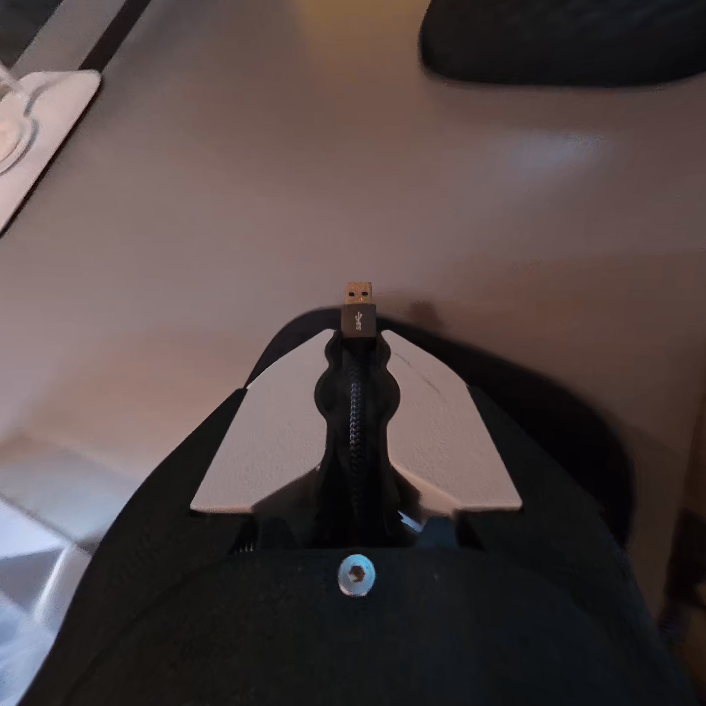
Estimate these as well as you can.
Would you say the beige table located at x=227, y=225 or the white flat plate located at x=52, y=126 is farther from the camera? the white flat plate
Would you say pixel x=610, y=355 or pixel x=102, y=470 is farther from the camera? pixel x=102, y=470
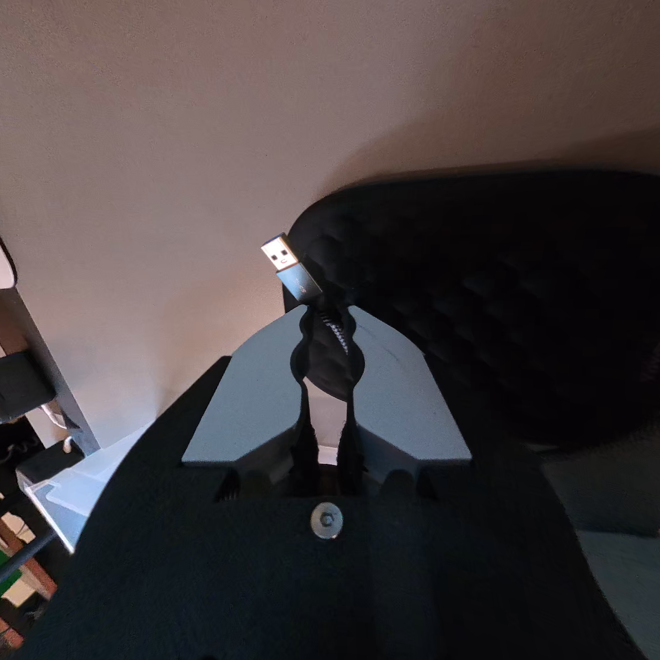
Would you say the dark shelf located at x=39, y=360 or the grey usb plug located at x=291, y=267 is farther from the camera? the dark shelf
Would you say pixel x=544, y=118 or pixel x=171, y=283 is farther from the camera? pixel x=171, y=283
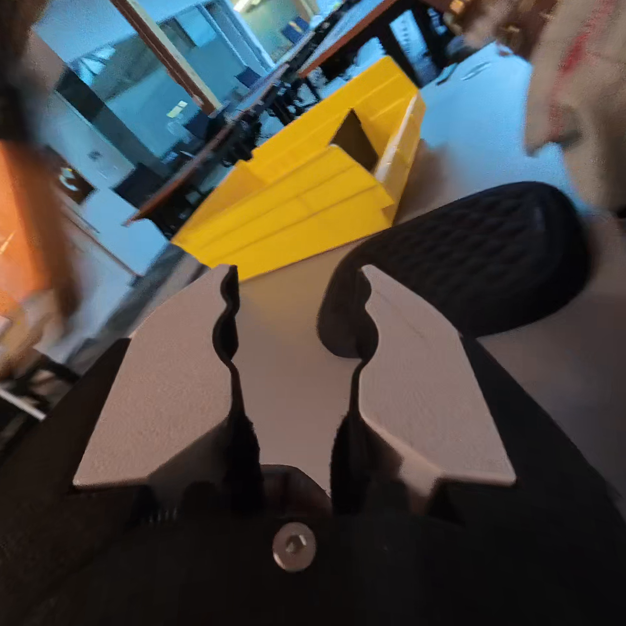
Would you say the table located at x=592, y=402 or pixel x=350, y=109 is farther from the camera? pixel x=350, y=109
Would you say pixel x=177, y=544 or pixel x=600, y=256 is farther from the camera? pixel x=600, y=256
